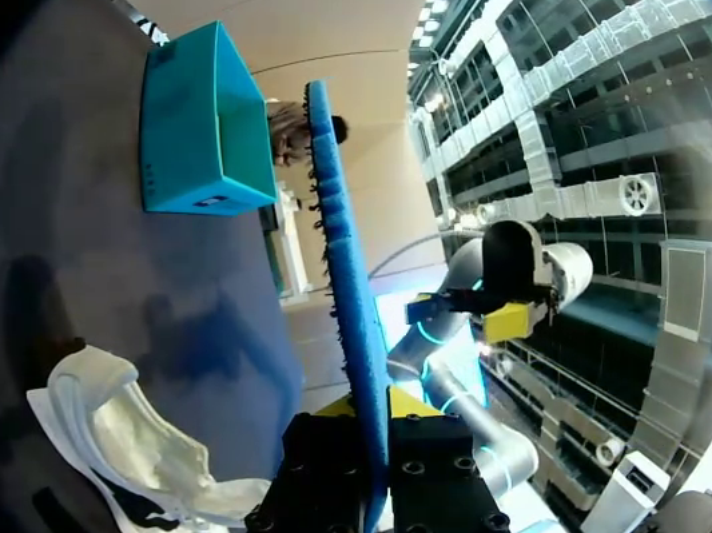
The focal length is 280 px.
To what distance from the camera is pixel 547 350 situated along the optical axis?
5.102 meters

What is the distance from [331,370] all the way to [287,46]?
8.736 feet

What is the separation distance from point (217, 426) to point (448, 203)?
759.1 cm

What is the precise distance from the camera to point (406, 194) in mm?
2434

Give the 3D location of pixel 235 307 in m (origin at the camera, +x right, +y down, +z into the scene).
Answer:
(-0.287, 0.095, 0.624)

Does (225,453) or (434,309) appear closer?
(434,309)

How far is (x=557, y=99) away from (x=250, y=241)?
17.126 ft

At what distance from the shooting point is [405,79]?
2.095 metres

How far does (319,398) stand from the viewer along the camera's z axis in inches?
87.74

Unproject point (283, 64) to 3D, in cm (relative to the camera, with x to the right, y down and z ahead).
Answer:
(-64.3, -168.4, 187.2)

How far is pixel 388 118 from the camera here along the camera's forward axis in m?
2.475

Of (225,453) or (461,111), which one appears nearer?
(225,453)

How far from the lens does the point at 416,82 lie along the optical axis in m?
6.365

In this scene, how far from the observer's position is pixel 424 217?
2428mm

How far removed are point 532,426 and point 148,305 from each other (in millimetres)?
7632

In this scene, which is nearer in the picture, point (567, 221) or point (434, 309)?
point (434, 309)

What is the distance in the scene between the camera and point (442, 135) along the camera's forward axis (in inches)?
271.57
